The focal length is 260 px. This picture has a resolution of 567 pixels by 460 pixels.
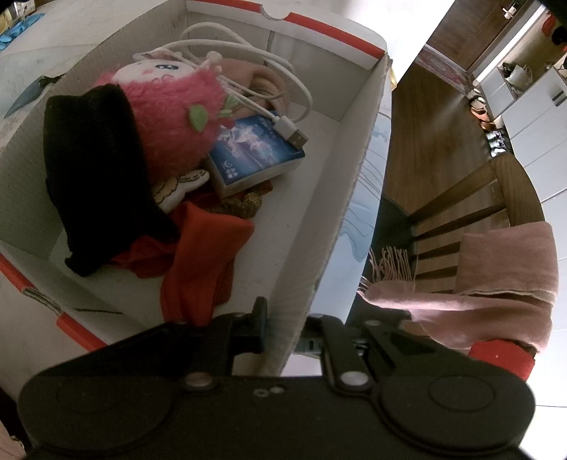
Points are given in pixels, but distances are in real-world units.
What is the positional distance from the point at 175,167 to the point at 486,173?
0.548 metres

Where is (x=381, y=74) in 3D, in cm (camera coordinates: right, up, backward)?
(7.9, 13.0, -16.4)

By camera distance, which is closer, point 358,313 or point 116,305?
point 116,305

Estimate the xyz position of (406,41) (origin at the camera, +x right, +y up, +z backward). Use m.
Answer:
(0.577, 0.907, -0.834)

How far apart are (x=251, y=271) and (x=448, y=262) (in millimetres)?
514

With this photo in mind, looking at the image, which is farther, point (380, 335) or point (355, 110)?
point (355, 110)

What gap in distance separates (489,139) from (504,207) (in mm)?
1899

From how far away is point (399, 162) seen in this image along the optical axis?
122.7cm

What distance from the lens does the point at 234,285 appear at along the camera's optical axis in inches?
7.96

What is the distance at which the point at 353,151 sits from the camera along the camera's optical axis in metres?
0.151

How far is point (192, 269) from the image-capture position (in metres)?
0.151

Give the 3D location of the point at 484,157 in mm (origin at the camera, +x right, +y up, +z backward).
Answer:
(1559, 642, -1483)

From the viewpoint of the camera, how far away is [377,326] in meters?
0.091

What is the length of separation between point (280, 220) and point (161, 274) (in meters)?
0.106

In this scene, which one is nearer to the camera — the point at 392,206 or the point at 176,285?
the point at 176,285

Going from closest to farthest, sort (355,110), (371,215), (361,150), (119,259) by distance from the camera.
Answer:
(361,150)
(119,259)
(355,110)
(371,215)

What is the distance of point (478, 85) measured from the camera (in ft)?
5.744

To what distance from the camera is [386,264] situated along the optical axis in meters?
0.577

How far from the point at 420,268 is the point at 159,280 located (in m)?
0.603

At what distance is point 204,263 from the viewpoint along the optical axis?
0.154 metres

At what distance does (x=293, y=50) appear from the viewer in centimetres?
20.0

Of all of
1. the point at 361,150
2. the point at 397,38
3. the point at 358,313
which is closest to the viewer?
the point at 361,150

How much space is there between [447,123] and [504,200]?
1552 millimetres
